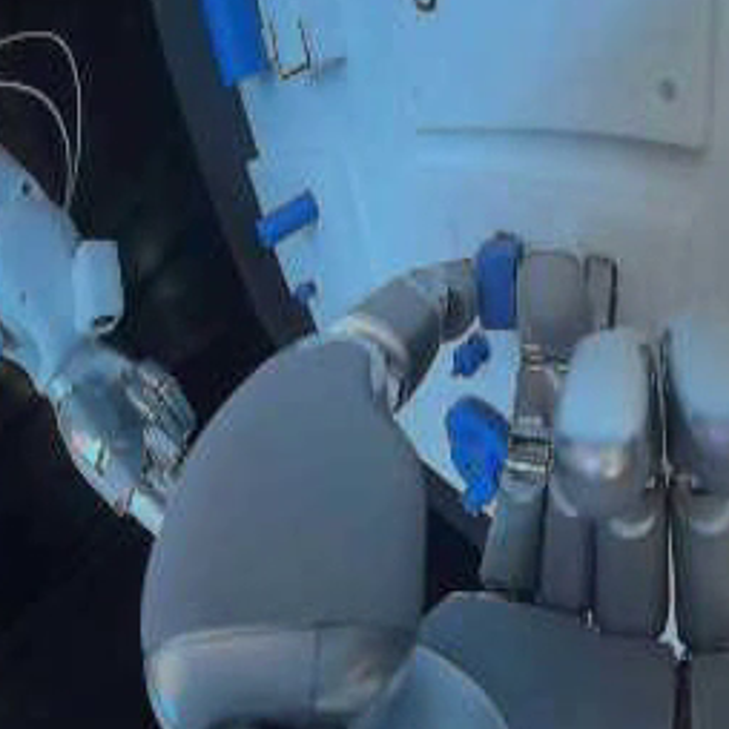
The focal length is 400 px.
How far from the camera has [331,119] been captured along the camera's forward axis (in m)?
0.195

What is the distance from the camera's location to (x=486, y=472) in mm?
199

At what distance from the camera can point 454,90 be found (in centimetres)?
12.1

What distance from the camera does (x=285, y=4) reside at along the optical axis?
16.4cm

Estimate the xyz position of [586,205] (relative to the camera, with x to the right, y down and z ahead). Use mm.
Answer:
(66, -40, 103)

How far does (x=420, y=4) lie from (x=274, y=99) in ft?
0.505

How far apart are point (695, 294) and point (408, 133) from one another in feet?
0.395

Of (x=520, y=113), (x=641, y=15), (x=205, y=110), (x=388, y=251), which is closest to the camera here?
(x=641, y=15)

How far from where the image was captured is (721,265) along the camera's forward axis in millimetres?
76

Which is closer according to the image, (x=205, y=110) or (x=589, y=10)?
(x=589, y=10)

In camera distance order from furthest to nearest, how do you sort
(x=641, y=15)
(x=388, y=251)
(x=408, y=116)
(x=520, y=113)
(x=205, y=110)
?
(x=205, y=110), (x=388, y=251), (x=408, y=116), (x=520, y=113), (x=641, y=15)

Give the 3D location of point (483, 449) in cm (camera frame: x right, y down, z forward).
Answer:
(6.2, 3.6, 19.7)

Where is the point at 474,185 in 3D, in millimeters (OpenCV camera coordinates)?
(39, -54, 137)

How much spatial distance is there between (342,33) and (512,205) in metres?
0.106

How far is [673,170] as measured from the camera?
0.078 metres

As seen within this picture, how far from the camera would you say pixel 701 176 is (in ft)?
0.236

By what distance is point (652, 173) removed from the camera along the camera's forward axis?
0.270 feet

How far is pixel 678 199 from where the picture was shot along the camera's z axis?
0.079 meters

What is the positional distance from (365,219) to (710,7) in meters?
0.172

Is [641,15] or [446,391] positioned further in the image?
[446,391]

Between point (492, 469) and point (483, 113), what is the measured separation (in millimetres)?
139

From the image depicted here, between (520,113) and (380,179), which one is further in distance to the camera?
(380,179)
